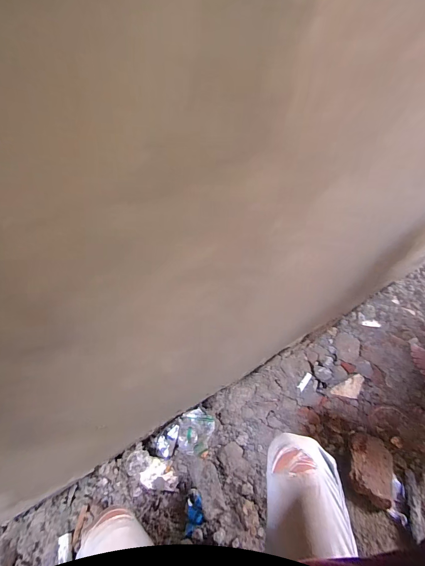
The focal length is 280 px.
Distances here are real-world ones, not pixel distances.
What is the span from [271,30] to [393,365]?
1144 millimetres

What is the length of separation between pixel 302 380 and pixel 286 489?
0.47m

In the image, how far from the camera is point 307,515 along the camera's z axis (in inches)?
19.33

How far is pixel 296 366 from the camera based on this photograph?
0.98 meters

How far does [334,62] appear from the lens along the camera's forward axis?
0.26m

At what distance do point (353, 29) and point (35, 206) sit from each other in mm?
315

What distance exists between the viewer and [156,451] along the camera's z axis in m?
0.84

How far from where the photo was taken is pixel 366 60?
0.926 feet

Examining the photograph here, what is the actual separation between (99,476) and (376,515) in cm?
76.5

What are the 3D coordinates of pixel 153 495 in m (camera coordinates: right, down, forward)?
(-0.164, 0.588, 0.788)

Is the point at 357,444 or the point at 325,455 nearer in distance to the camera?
the point at 325,455

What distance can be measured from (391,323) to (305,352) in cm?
40.6

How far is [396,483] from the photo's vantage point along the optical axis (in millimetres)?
806

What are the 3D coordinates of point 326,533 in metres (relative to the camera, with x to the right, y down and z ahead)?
(0.192, 0.422, 0.480)

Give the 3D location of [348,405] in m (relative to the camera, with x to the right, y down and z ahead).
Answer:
(0.442, 0.399, 0.928)

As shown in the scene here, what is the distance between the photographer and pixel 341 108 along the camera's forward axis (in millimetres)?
314

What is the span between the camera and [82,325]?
1.063 ft

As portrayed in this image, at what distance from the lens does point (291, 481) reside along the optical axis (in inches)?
20.62

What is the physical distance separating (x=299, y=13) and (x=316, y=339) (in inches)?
41.32

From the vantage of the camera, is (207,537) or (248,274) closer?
(248,274)

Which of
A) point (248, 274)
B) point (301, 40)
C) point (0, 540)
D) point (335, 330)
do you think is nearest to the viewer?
point (301, 40)

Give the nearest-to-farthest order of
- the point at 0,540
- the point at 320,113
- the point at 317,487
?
the point at 320,113
the point at 317,487
the point at 0,540
